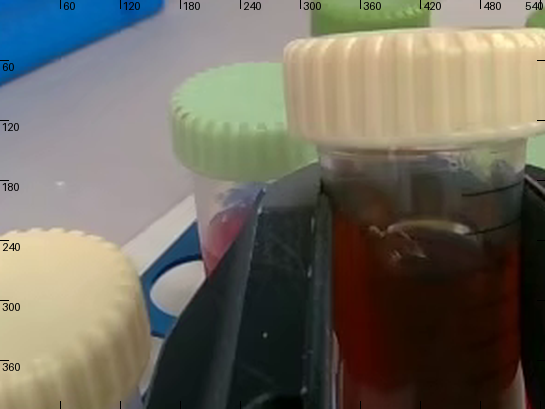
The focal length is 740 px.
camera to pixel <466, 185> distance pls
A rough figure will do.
78 millimeters
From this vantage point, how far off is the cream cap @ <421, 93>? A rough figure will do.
75 millimeters
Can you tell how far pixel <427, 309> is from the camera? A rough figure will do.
83 millimeters
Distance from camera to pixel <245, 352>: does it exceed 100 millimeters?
no
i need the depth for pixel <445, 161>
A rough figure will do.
77 millimeters
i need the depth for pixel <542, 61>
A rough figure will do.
77 millimeters
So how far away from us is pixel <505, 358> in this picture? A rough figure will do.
86 millimeters
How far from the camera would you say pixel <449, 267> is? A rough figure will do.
81 millimeters
